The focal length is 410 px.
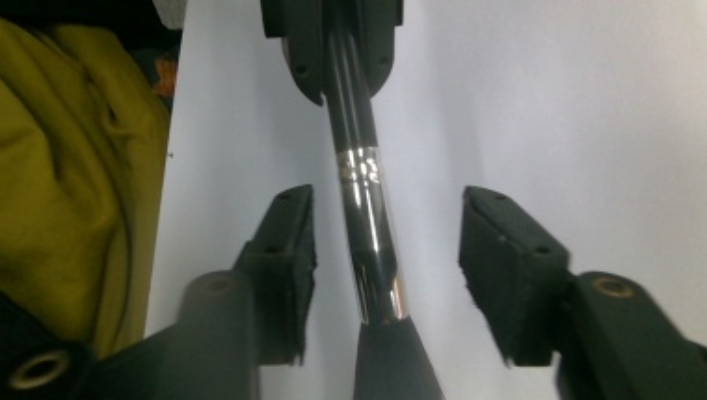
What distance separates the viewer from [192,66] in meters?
0.21

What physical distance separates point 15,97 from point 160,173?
0.320 feet

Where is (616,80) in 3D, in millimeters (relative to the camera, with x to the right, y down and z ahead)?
(126, -57, 192)

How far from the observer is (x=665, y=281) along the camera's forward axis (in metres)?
0.17

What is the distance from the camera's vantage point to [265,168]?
7.53 inches

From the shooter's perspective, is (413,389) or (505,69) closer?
(413,389)

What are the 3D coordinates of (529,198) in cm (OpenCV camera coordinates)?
(7.9, -0.1, 18.1)

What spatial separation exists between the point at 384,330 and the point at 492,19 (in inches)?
6.93

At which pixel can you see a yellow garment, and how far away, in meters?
[53, 155], 0.247 meters

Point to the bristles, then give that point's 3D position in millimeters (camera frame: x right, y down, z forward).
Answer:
[397, 371], at (9, 37, 87)

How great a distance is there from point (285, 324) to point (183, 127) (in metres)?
0.16

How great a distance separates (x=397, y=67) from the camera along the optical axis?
0.20 meters

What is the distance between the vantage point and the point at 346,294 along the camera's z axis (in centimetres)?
17.6

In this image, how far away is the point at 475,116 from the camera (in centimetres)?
19.1

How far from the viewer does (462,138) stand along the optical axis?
18.9 centimetres

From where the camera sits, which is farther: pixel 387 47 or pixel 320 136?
pixel 320 136

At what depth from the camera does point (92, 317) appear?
0.24 meters

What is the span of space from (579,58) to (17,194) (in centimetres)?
30.7

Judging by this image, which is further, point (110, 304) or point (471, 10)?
point (110, 304)
